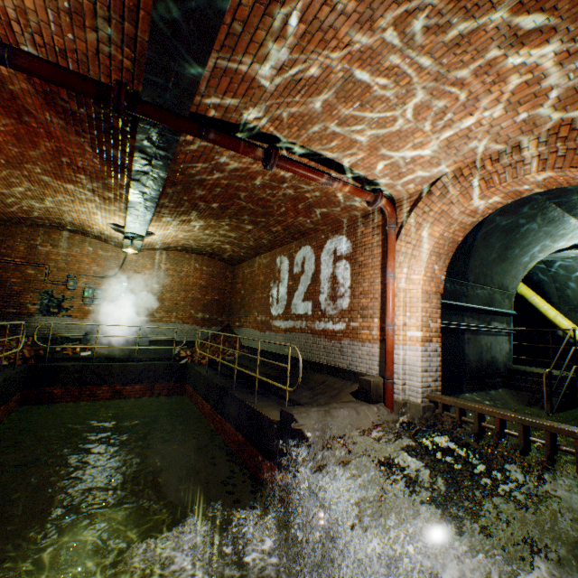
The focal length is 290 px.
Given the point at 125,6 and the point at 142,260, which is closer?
the point at 125,6

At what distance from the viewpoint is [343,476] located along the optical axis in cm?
342

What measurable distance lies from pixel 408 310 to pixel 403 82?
376 cm

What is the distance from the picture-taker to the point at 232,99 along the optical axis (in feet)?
12.5

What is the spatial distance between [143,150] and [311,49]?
3009 mm

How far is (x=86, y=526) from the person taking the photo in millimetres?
8672

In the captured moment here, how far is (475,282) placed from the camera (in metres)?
7.64

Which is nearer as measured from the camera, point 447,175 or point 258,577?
point 258,577

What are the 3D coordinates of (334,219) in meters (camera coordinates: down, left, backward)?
(-1.85, -1.21, -7.64)

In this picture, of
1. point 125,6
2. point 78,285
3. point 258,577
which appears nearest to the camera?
point 125,6

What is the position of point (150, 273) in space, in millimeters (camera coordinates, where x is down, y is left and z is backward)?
(-697, 6112, -12742)

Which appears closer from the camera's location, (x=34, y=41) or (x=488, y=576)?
(x=488, y=576)

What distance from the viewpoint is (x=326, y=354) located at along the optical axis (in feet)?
25.0

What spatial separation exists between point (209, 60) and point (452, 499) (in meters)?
5.59

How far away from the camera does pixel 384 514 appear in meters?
3.34

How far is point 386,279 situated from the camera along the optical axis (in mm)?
5715

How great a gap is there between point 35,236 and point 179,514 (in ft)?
36.2

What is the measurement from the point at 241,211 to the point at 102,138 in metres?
3.84

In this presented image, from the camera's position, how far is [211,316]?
14.0 metres

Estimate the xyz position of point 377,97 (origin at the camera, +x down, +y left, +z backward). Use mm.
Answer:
(-2600, -1193, -3916)

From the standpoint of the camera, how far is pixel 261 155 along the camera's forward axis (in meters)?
4.38

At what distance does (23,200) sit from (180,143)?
276 inches

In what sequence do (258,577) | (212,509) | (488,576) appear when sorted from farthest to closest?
(212,509)
(258,577)
(488,576)
